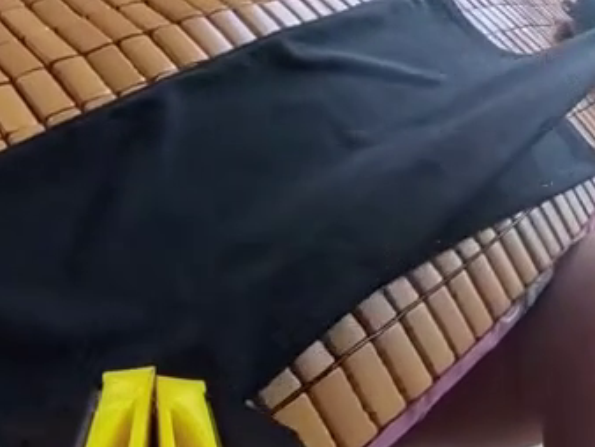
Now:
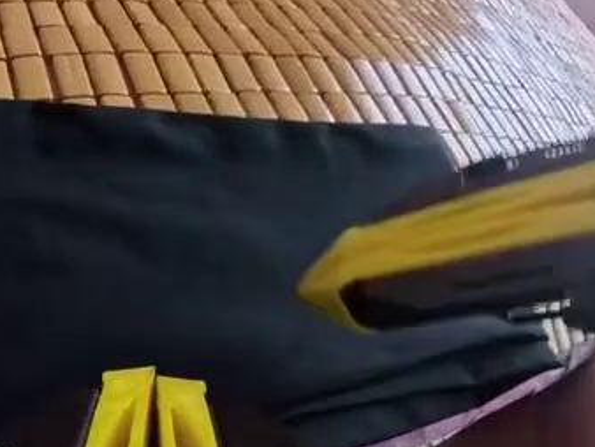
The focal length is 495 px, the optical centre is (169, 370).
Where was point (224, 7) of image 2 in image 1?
[22, 13]
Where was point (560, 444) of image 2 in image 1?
[539, 386]
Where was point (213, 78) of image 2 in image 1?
[10, 108]
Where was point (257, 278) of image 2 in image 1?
[98, 366]
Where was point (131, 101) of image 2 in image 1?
out of view
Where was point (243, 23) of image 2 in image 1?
[46, 24]
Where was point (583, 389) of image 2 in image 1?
[552, 322]
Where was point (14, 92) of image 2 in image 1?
out of view
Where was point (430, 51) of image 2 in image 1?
out of view
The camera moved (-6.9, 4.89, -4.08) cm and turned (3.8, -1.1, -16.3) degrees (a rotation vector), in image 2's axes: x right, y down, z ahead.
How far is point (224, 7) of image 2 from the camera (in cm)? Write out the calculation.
In image 1: (22, 13)
Lens distortion: too large to triangulate
Depth by eye: about 33.0 cm
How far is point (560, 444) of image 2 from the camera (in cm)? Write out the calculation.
In image 1: (539, 386)
Lens distortion: too large to triangulate
Depth by eye: about 35.3 cm
